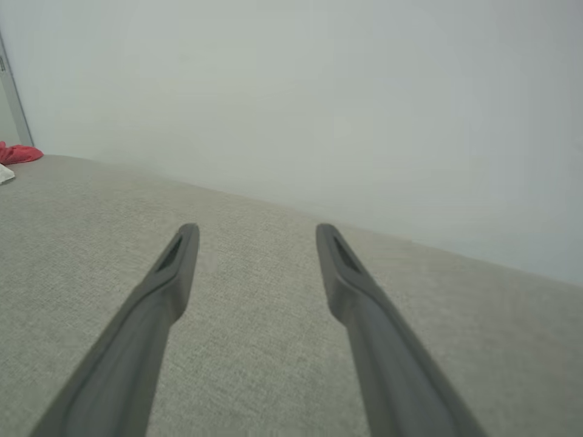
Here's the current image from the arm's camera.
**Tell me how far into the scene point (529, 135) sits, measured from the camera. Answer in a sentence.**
The distance from the camera to point (529, 135) is 409 mm.

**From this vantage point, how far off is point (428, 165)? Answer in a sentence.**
Measured from the camera, point (428, 165) is 467 mm away.

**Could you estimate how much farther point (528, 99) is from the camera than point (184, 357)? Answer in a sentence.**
Point (528, 99) sits deeper in the scene than point (184, 357), by 227 mm.

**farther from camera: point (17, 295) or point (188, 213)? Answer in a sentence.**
From the camera's viewpoint, the farther of point (17, 295) and point (188, 213) is point (188, 213).

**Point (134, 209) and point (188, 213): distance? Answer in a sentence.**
A string stretched from point (134, 209) to point (188, 213) would measure 63 mm.

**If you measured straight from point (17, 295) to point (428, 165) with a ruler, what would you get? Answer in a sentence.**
In the real scene, point (17, 295) and point (428, 165) are separated by 507 mm, point to point.

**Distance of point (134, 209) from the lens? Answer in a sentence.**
Point (134, 209) sits 315 mm from the camera.

